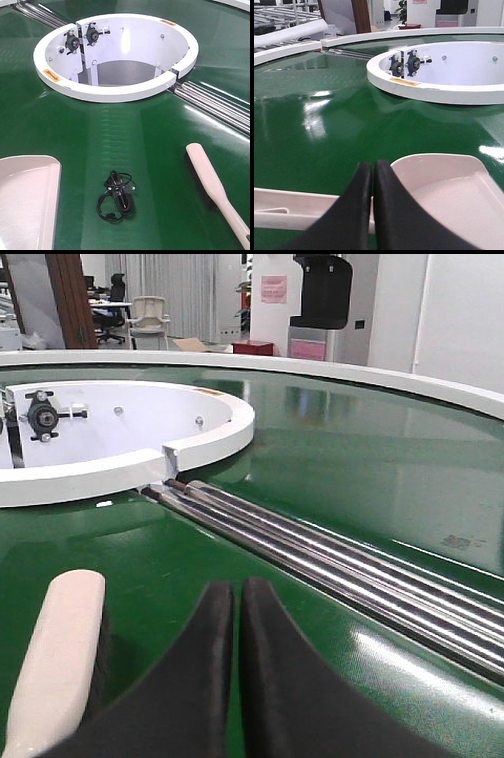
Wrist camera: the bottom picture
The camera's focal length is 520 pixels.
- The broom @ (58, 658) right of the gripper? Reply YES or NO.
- NO
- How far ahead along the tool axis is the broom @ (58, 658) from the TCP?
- 124 mm
